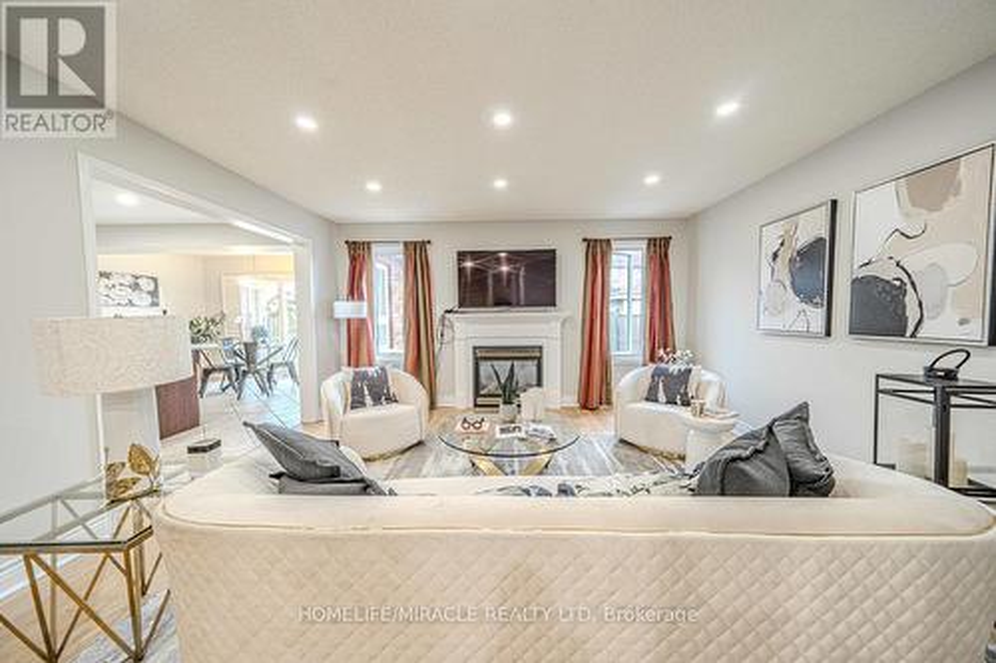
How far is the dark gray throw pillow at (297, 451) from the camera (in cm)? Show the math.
Edges: (243, 423), (365, 477)
Real size ≈ 43.0 cm
Size in pixels = sqrt((365 - 243)^2 + (477 - 423)^2) = 133 px
Focal length ≈ 370 px
Depth = focal length * real size / size in pixels = 370 * 43.0 / 133 = 119.6 cm
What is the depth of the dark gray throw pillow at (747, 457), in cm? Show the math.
Edges: (694, 479), (791, 479)
Real size ≈ 27.6 cm
Size in pixels = 791 - 694 = 97 px
Depth = focal length * real size / size in pixels = 370 * 27.6 / 97 = 105.3 cm
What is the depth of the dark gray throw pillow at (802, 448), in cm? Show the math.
Edges: (797, 404), (826, 496)
Real size ≈ 29.7 cm
Size in pixels = sqrt((826 - 797)^2 + (496 - 404)^2) = 96 px
Depth = focal length * real size / size in pixels = 370 * 29.7 / 96 = 114.5 cm
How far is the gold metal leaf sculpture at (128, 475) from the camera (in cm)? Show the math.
Edges: (132, 443), (132, 499)
Real size ≈ 22.1 cm
Size in pixels = 499 - 443 = 56 px
Depth = focal length * real size / size in pixels = 370 * 22.1 / 56 = 146.0 cm
